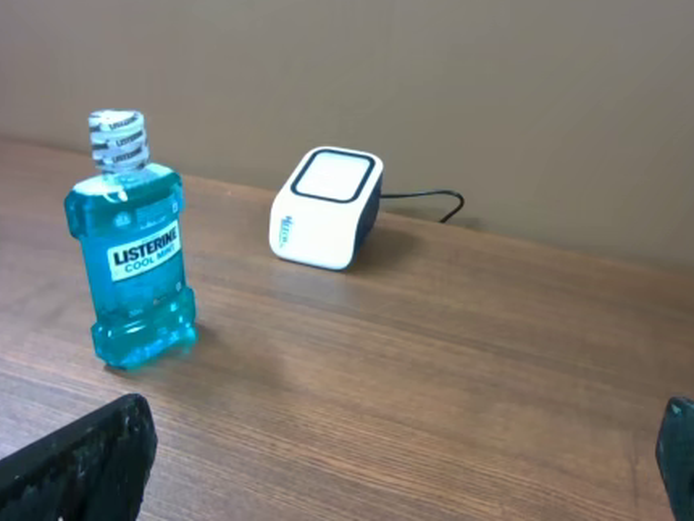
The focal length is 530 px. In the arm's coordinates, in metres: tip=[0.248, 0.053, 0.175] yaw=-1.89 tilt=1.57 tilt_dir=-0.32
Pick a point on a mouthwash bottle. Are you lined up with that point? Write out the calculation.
Mouthwash bottle: at (126, 204)
Spot straight below the gripper: below the picture
Gap right in the picture: about -0.170 m
Gap up in the picture: about 0.227 m
Picture right, in the arm's axes = (cos(yaw), sin(yaw)) = (cos(-1.89), sin(-1.89)) = (-0.314, -0.949)
Picture up, in the arm's axes = (-sin(yaw), cos(yaw)) = (0.949, -0.314)
Move = gap right * picture right + gap up * picture up = -0.170 * (-0.314, -0.949) + 0.227 * (0.949, -0.314) = (0.269, 0.090) m
Goal = tip + move = (0.248, 0.053) + (0.269, 0.090) = (0.517, 0.143) m
Length of the move = sqrt(0.269^2 + 0.090^2) = 0.284 m
Lined up (within 0.02 m)? 0.284 >= 0.02, so no
